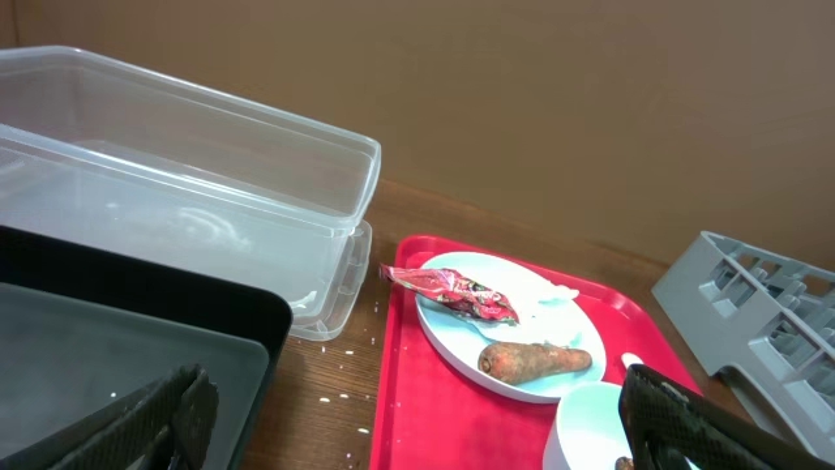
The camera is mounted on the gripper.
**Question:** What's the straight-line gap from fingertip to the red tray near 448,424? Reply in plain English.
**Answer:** The gap from the gripper tips to the red tray is around 21.9cm.

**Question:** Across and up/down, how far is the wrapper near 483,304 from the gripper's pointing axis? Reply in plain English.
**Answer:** To center the wrapper near 483,304 on the tool axis, the gripper moves 5.7cm right and 14.5cm down.

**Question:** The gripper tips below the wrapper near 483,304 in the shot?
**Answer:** Yes.

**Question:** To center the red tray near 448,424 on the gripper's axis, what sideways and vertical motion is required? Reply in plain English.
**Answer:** To line the gripper up with the red tray near 448,424 in its own frame, it should move 2.1cm right and 17.3cm down.

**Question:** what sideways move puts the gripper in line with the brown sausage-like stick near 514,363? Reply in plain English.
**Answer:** Lining my fingers up with the brown sausage-like stick near 514,363 takes a sideways move of 7.2cm right.

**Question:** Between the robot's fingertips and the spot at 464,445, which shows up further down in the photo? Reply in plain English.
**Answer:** In the photo, the spot at 464,445 appears further down.

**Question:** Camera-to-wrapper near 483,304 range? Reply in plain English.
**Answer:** The picture puts the wrapper near 483,304 at a depth of 37.1cm.

